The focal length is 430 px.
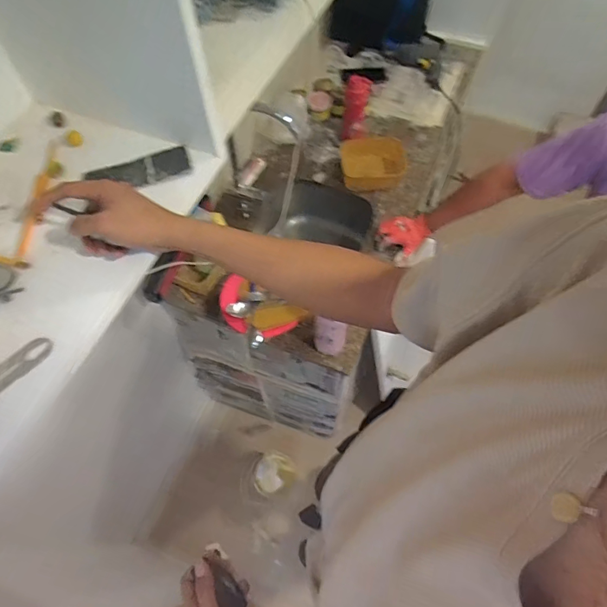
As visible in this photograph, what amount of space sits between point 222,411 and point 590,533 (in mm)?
1875

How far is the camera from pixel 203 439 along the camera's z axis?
1.891m

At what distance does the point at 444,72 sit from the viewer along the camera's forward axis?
167.4 cm

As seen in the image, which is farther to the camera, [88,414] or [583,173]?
[88,414]

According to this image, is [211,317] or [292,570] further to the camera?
[292,570]

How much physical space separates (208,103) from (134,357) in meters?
1.500

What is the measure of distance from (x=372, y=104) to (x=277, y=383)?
3.464 feet

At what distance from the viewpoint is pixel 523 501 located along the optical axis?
0.707 feet

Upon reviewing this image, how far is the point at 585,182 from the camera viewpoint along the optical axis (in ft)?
3.480

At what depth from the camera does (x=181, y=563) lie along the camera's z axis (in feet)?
5.290

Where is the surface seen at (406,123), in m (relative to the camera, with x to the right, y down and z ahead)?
(0.365, -0.641, 1.576)

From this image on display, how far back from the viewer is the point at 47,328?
19.29 inches

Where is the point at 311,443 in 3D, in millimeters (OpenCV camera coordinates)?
(36, 651, 1975)

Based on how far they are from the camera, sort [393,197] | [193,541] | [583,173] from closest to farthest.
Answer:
[583,173] → [393,197] → [193,541]

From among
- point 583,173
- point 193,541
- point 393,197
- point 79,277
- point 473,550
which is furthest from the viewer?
point 193,541

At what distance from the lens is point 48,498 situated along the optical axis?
149.5cm

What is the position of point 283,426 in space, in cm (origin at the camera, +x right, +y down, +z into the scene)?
(-9.6, 56.9, 196.2)

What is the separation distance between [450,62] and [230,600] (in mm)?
1889

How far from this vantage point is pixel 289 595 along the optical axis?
5.405 feet

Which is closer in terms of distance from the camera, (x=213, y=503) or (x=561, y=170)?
(x=561, y=170)

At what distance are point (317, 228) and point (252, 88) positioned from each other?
63.4 cm

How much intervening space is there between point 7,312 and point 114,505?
1.411 metres

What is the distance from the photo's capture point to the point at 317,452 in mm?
1961
